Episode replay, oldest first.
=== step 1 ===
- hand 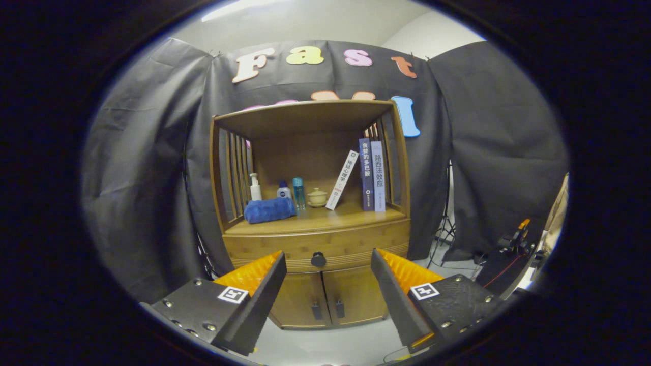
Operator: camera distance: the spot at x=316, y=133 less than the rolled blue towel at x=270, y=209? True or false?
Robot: false
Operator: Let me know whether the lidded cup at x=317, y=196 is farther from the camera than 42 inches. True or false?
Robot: false
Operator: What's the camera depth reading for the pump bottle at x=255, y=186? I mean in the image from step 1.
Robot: 26.1 inches
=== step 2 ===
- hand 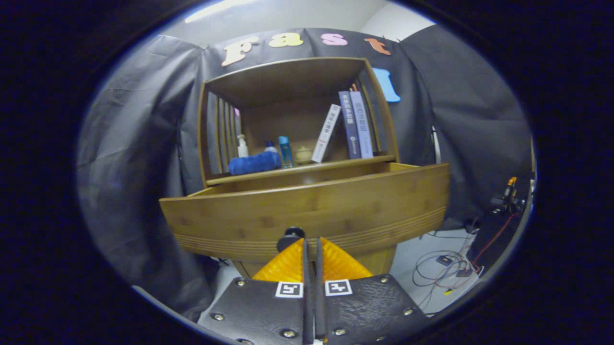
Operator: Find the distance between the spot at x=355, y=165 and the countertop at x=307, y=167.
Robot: 5.0 inches
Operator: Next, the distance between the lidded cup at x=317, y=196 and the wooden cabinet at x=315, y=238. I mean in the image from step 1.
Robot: 11.0 inches
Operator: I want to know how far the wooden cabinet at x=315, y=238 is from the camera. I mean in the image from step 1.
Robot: 16.5 inches
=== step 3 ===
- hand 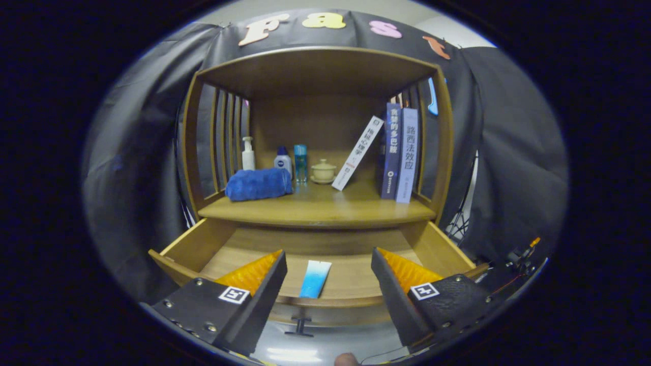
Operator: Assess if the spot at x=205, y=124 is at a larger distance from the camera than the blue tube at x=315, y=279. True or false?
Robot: true
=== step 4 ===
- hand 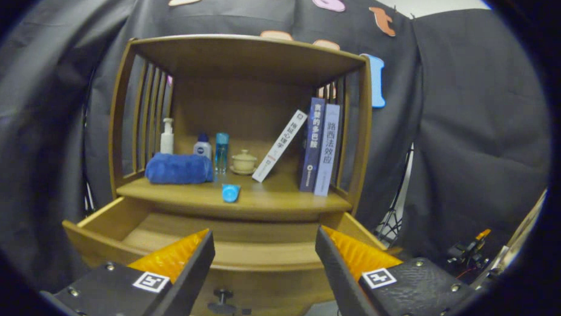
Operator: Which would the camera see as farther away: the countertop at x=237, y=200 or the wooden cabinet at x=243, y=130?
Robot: the wooden cabinet
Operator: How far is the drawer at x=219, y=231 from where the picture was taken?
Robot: 17.5 inches
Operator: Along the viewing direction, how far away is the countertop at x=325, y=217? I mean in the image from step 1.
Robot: 20.8 inches
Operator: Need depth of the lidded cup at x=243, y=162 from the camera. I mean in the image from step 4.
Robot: 24.2 inches
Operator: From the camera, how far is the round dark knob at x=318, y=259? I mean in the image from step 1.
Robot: 15.8 inches
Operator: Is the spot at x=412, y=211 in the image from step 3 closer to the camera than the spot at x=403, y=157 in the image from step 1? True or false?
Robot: true
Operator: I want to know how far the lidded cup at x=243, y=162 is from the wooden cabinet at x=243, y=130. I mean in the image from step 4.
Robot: 6.4 inches
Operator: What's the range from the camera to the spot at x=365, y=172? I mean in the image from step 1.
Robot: 21.4 inches
